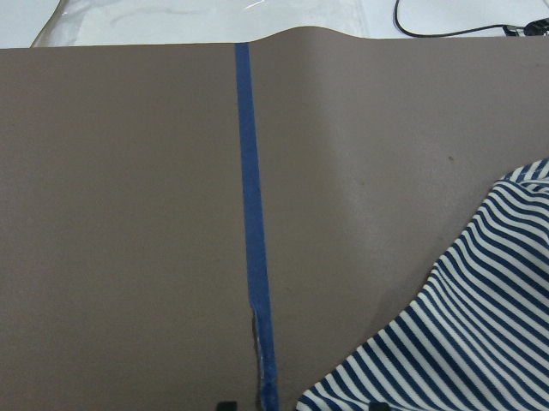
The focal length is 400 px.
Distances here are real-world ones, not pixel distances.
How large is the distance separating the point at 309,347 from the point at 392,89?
184 millimetres

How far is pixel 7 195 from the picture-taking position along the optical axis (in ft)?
0.721

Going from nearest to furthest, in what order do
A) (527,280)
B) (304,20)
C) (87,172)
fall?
1. (527,280)
2. (87,172)
3. (304,20)

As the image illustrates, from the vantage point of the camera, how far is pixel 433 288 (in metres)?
0.192

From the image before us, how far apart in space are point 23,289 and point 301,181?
152mm

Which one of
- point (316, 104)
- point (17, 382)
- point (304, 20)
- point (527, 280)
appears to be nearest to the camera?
point (17, 382)

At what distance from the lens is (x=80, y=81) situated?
27.0cm

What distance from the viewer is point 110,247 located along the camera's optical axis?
0.205m

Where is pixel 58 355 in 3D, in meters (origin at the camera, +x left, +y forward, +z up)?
(0.095, 0.175, -0.065)

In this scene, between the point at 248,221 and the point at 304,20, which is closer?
the point at 248,221

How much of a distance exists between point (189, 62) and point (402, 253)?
0.195 m

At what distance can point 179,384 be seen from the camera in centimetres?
17.0

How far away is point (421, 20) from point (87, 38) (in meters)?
0.406

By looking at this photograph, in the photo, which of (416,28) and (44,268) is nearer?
(44,268)

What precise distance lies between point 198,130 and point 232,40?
0.262 meters

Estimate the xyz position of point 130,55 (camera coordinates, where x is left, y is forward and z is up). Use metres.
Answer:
(0.103, 0.286, 0.110)

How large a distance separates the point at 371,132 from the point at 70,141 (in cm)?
18.5

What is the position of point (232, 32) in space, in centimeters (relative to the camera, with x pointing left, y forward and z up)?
(5.1, 47.2, 20.9)

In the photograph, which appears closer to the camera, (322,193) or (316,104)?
(322,193)

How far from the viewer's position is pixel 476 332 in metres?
0.184

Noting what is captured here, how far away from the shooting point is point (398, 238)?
0.212m

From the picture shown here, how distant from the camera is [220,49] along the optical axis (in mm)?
292

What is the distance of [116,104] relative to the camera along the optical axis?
0.849ft
